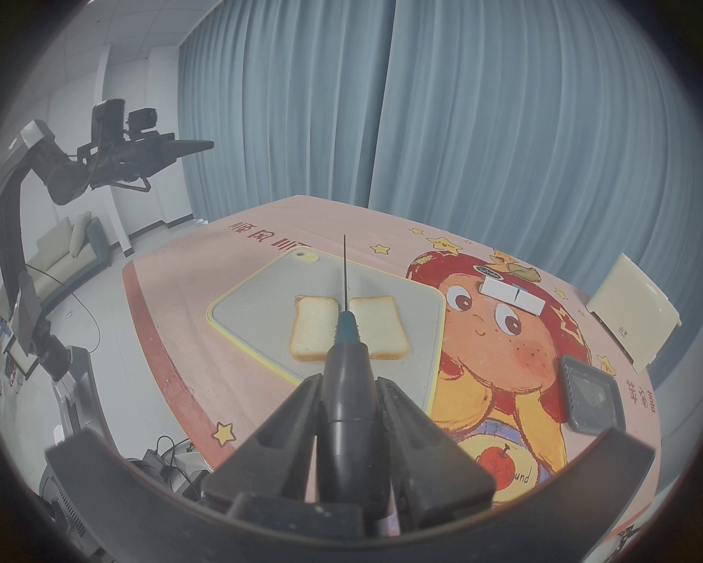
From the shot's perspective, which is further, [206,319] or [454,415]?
[206,319]

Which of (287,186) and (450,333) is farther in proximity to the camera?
(287,186)

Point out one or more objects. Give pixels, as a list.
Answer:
- dark square plate [591,395]

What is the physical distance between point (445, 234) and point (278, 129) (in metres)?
1.391

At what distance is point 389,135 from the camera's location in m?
0.789

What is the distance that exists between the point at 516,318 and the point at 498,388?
0.141 meters

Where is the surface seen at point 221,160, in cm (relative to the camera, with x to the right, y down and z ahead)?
(-133.1, -123.9, 150.4)

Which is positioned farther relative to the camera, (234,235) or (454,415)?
(234,235)

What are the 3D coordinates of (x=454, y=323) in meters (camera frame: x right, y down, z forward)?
(0.130, 0.053, 0.219)

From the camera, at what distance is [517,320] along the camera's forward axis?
22.7 cm

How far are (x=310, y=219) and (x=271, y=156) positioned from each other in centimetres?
122.5

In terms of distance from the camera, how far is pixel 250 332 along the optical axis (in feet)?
0.592

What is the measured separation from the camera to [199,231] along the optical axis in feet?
1.222

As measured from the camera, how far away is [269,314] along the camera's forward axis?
0.202 meters

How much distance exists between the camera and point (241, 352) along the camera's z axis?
163 millimetres

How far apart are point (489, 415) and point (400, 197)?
1.017m

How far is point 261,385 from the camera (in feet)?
0.466

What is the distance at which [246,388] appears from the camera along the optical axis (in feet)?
0.448
